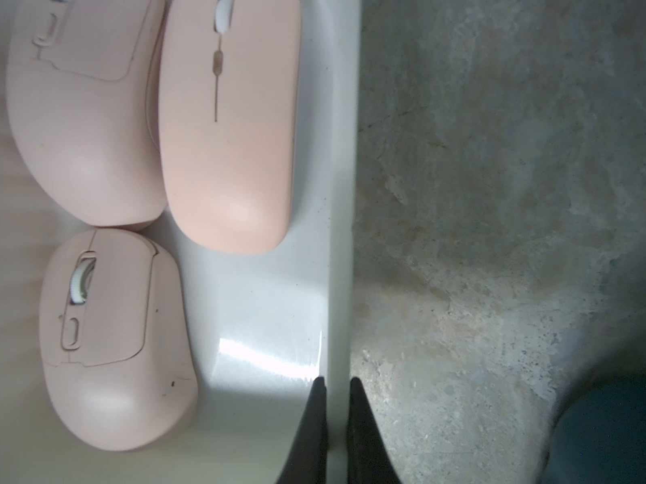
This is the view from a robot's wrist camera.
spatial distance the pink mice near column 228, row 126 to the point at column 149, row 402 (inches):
4.3
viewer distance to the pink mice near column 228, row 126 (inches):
3.6
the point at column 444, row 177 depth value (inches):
5.0
